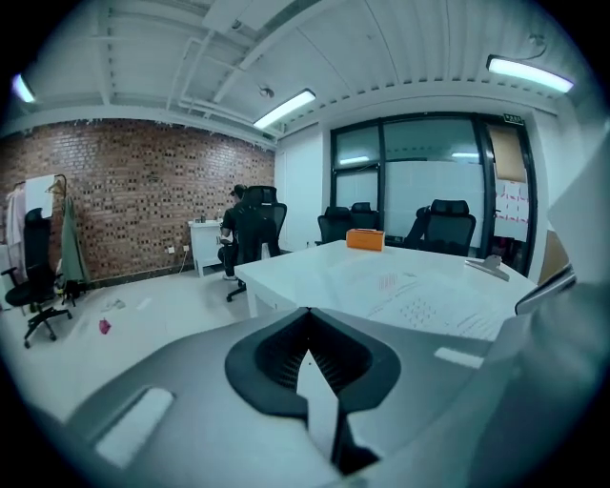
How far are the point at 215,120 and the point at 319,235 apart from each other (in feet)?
9.449

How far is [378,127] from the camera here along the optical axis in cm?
192.2

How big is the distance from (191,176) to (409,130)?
142.03 inches

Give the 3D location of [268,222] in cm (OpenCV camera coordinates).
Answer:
(-32.1, -14.2, 116.5)

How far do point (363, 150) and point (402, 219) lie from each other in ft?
4.505

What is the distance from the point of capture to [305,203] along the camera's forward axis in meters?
2.685

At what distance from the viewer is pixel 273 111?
65.92 inches

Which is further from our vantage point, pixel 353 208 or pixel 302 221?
pixel 302 221

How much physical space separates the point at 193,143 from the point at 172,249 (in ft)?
5.835

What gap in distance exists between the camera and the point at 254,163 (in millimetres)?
2742

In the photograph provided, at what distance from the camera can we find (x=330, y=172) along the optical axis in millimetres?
2541

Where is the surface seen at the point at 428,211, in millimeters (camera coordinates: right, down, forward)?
(1173, -275, 1129)

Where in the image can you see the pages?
[419, 299]

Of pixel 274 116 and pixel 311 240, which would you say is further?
pixel 311 240

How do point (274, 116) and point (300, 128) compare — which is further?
point (300, 128)

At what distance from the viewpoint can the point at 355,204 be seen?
7.336ft

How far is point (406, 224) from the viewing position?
195.6 cm

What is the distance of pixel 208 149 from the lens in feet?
6.465
